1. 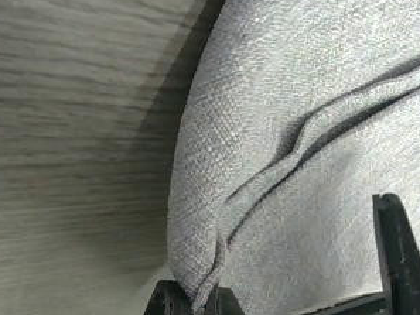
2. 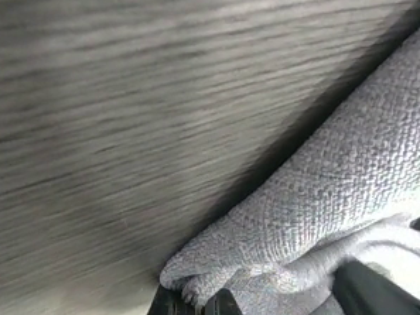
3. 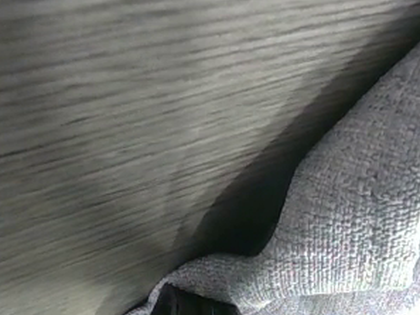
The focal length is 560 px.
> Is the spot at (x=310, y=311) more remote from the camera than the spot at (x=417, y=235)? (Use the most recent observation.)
Yes
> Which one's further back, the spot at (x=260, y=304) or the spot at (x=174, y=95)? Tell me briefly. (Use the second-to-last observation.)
Looks like the spot at (x=260, y=304).
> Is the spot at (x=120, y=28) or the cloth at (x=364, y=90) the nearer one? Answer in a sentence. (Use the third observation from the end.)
That would be the spot at (x=120, y=28).
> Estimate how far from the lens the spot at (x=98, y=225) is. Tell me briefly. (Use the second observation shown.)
83 mm from the camera.
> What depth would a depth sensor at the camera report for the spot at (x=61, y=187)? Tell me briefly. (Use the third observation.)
Approximately 71 mm.
